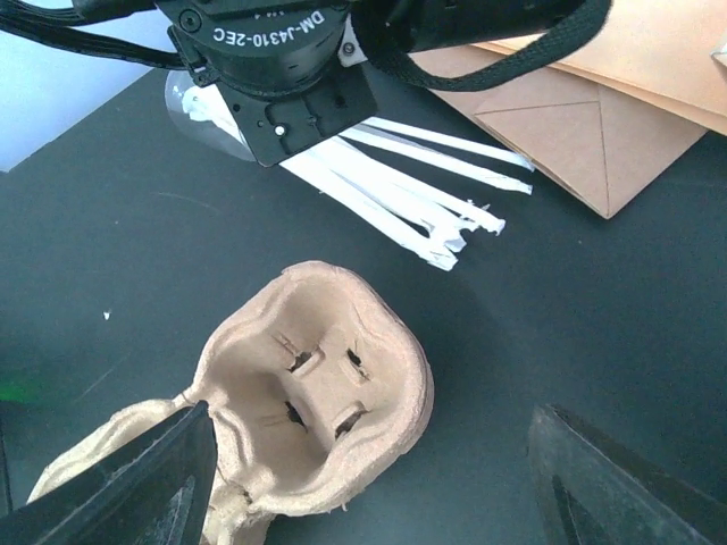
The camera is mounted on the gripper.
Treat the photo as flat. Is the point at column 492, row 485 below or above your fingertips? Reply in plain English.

The point at column 492, row 485 appears below the fingertips in the photo.

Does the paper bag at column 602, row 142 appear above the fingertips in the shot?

Yes.

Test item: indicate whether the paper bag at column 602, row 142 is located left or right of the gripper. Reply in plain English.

Aligning the TCP with the paper bag at column 602, row 142 requires a shift to the right.

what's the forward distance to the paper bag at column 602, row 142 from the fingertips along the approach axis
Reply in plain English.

The axial distance from the jaws to the paper bag at column 602, row 142 is 21.8 centimetres.

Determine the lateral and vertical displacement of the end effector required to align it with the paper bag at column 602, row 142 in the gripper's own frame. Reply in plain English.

To line the gripper up with the paper bag at column 602, row 142 in its own frame, it should move 14.7 centimetres right and 2.5 centimetres up.

